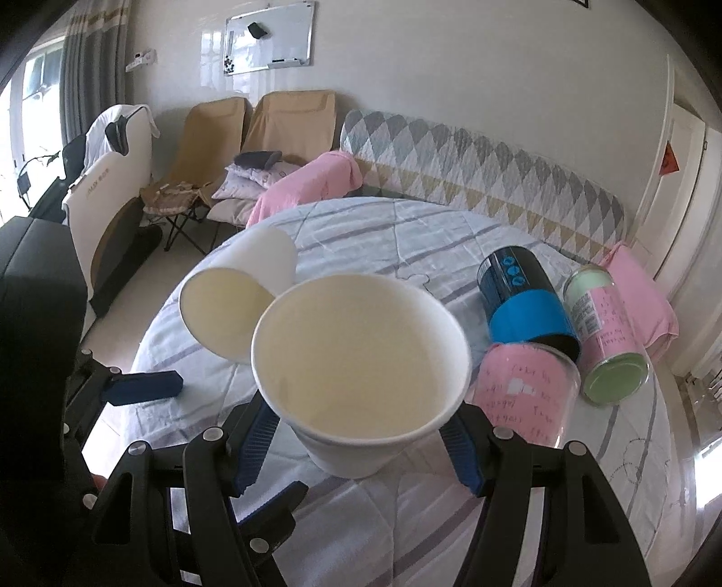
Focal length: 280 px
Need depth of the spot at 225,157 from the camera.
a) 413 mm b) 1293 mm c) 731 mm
b)
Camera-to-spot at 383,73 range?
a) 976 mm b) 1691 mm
a)
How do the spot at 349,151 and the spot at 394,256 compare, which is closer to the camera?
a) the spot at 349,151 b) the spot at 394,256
b)
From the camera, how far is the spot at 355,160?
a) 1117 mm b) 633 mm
a)
